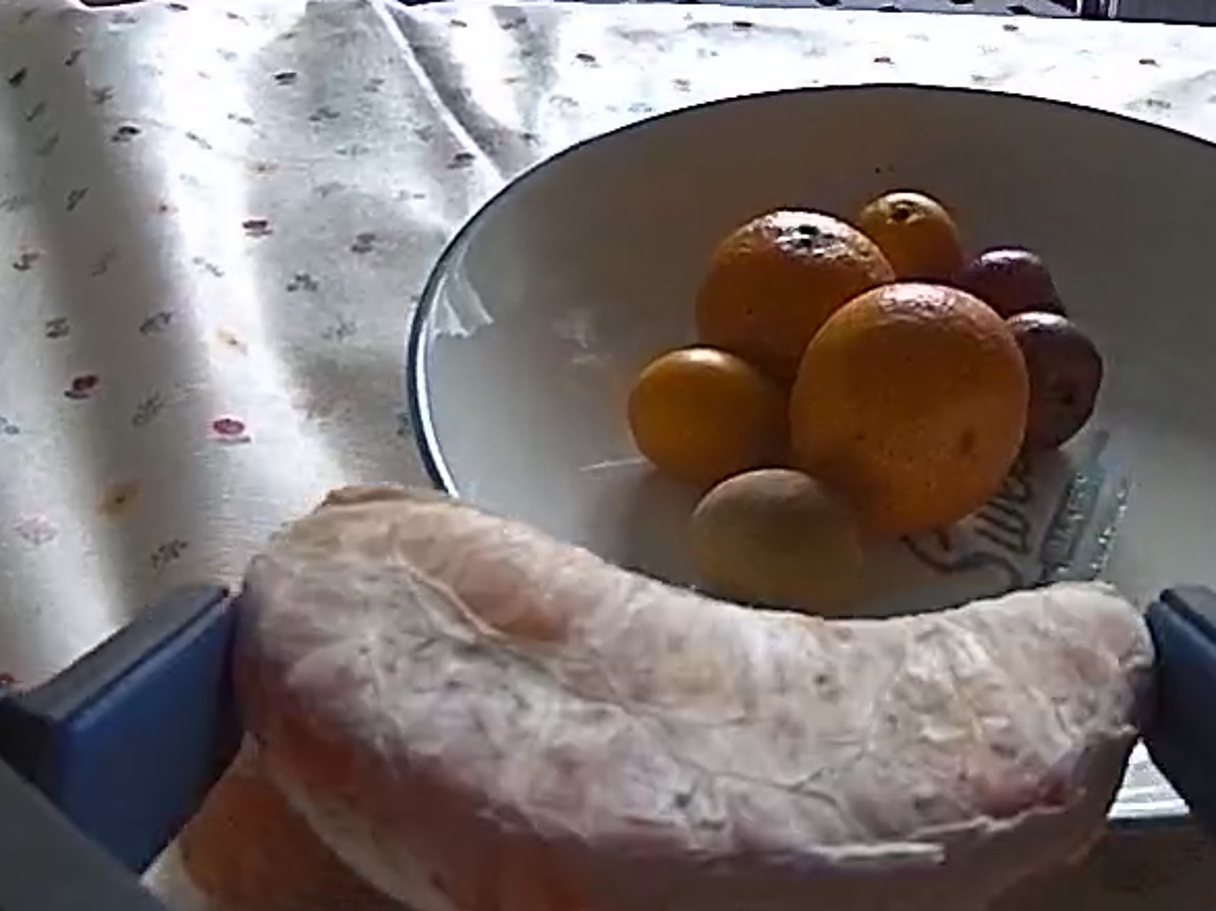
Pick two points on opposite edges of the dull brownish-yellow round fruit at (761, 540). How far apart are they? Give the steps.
Actual size ≈ 2.8 cm
Edges: (689, 540), (864, 540)
Apparent size = 864 - 689 = 175 px
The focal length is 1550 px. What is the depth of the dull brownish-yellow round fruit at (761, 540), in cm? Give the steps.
Distance = focal length · actual size / apparent size = 1550 · 2.8 / 175 = 24.8 cm
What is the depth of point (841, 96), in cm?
34.6
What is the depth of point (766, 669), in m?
0.124
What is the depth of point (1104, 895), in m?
0.209
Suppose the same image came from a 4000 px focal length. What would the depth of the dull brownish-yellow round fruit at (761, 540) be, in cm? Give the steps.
Distance = focal length · actual size / apparent size = 4000 · 2.8 / 175 = 64.0 cm
